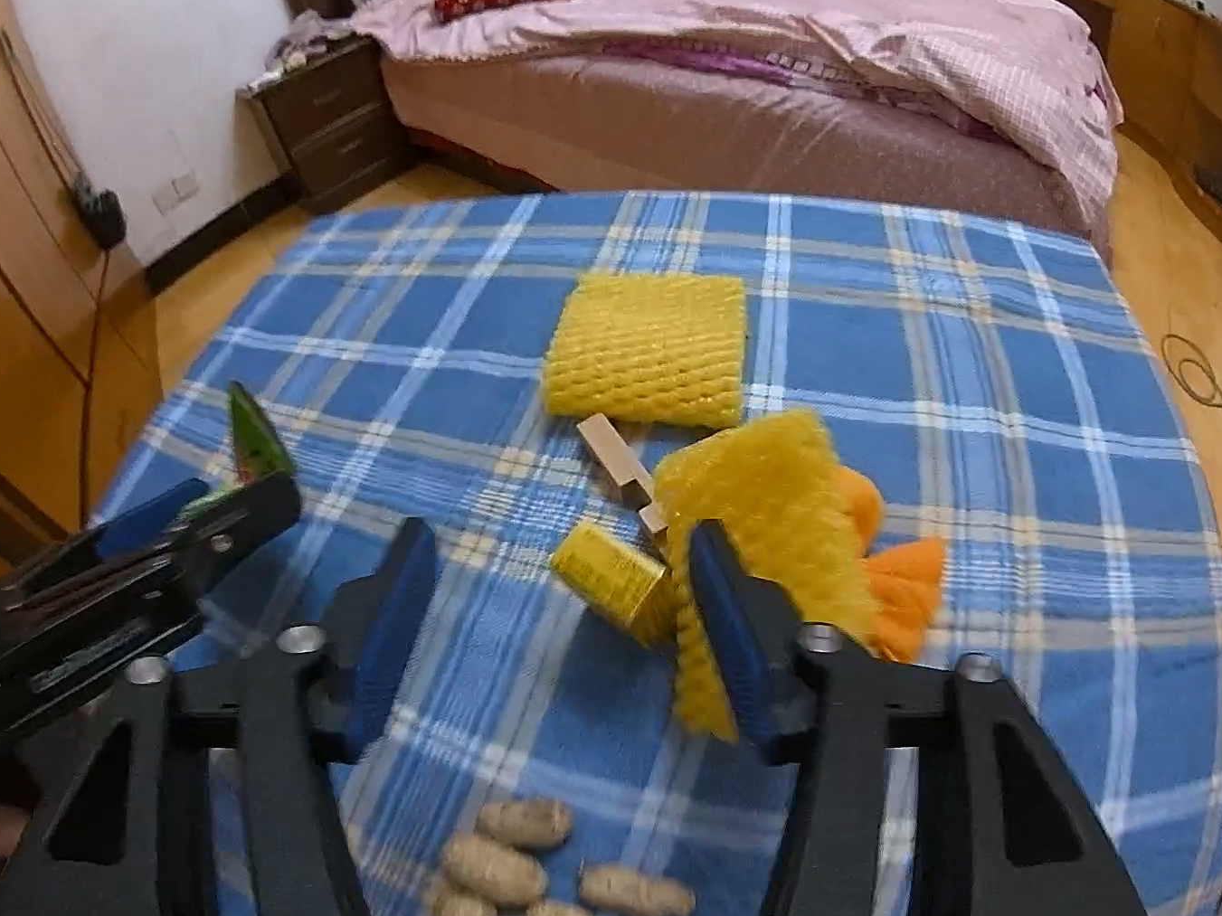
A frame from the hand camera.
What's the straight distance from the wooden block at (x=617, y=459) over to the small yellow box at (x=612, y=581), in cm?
around 6.5 cm
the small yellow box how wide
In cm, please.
around 1.8 cm
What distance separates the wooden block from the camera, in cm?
around 18.8 cm
